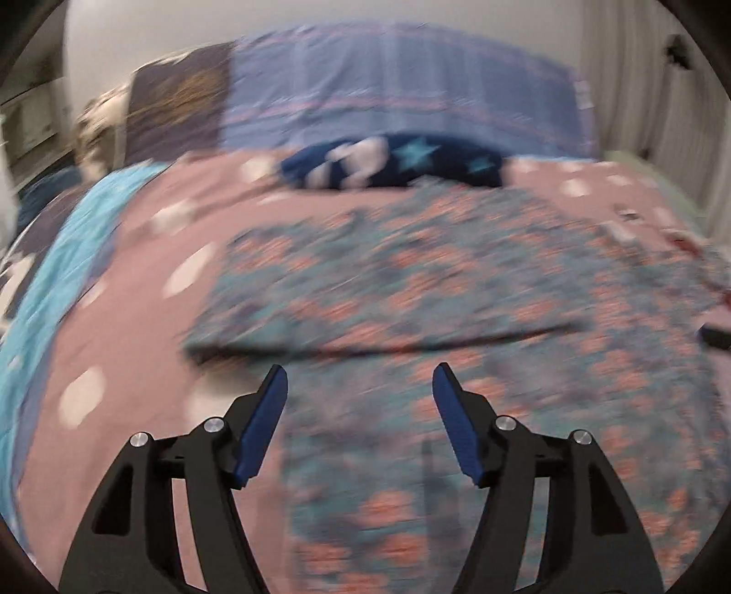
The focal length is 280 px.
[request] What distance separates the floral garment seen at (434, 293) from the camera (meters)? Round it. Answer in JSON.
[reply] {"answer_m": 0.21}
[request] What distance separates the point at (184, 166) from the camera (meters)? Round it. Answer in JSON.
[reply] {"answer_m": 0.43}
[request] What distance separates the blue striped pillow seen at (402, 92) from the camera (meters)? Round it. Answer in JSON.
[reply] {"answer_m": 0.71}
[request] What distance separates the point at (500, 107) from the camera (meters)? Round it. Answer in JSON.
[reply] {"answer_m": 0.74}
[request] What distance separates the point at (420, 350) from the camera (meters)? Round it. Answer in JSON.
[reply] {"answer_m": 0.17}
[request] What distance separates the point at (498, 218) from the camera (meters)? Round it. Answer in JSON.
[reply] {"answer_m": 0.29}
